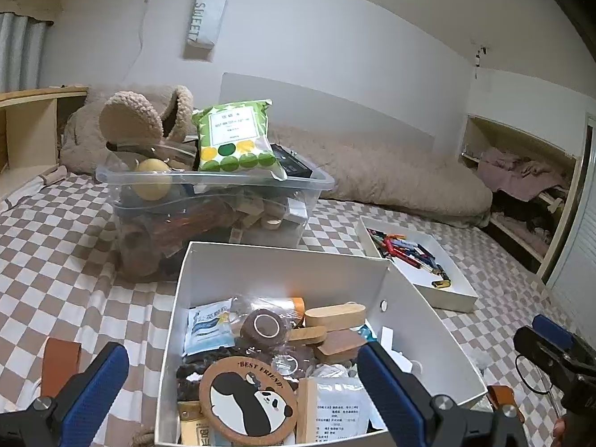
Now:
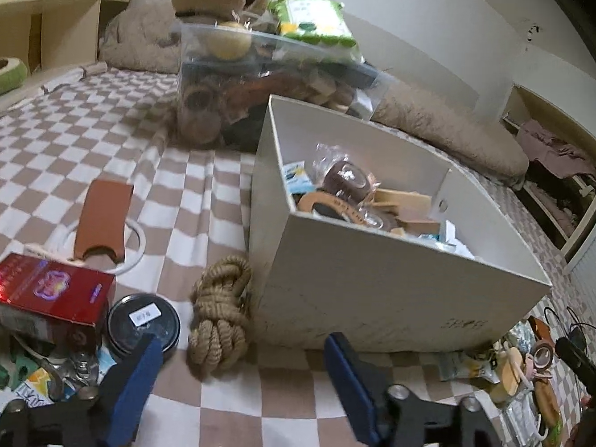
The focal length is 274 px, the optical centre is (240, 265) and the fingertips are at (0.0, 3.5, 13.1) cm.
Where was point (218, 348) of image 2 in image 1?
out of view
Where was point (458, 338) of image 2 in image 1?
out of view
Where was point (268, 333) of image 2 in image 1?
out of view
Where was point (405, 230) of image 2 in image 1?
[323, 364]
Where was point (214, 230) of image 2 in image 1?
[148, 383]
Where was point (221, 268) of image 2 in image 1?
[144, 437]
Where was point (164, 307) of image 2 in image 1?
out of view
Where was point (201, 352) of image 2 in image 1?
out of view
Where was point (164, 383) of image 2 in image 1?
out of view
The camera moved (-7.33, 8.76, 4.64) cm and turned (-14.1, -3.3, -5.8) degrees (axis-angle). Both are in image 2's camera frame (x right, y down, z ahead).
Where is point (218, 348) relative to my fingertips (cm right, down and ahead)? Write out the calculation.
In image 1: out of view, so can't triangulate
Depth by eye ≈ 15.8 cm
Right of the camera = (x - centre x) * depth / focal length = (218 - 240) * 15.8 / 274 = -1.3 cm
Down from the camera = (y - centre y) * depth / focal length = (348 - 265) * 15.8 / 274 = 4.8 cm
From the fingertips = (right, down, depth) - fingertips = (-1.3, 4.8, 15.8) - (0.0, 3.5, 13.1) = (-1.3, 1.3, 2.7) cm
Is that point where the fingertips would close? no
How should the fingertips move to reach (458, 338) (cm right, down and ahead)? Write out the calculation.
In image 1: out of view, so can't triangulate
Depth by eye ≈ 18.9 cm
Right of the camera ≈ 20.4 cm
Down from the camera ≈ 6.8 cm
From the fingertips = (right, down, depth) - fingertips = (20.4, 6.8, 18.9) - (0.0, 3.5, 13.1) = (20.4, 3.3, 5.8) cm
Is that point where the fingertips would close? no
